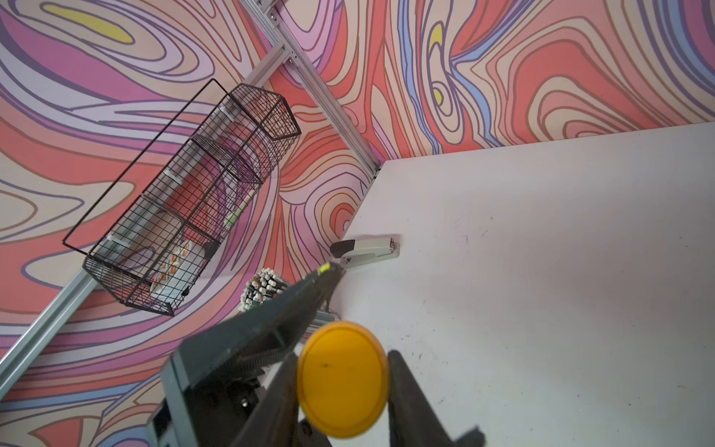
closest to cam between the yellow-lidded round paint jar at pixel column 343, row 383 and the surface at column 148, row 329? the yellow-lidded round paint jar at pixel column 343, row 383
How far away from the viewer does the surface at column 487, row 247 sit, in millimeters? 404 mm
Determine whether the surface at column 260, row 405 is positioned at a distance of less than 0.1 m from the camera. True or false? true
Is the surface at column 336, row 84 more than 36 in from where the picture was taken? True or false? false
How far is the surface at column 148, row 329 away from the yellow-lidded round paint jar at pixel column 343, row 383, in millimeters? 569 mm
